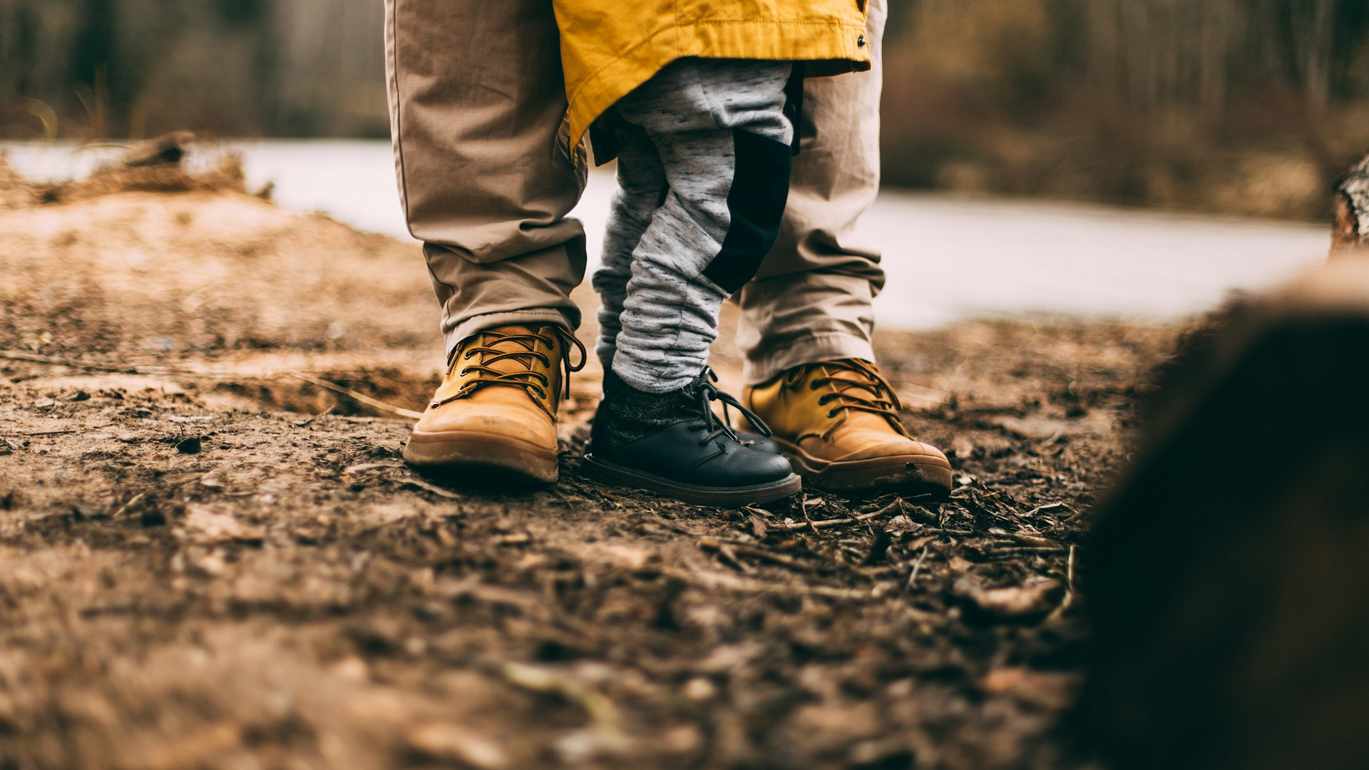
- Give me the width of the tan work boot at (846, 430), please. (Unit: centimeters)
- about 10.3 cm
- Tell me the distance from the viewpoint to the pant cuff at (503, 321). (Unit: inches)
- about 29.8 in
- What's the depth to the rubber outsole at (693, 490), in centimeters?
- about 73.3 cm
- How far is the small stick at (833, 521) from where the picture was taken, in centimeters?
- about 71.8 cm
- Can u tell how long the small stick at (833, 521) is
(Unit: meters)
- about 0.088 m
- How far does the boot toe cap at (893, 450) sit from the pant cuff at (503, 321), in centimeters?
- about 30.1 cm
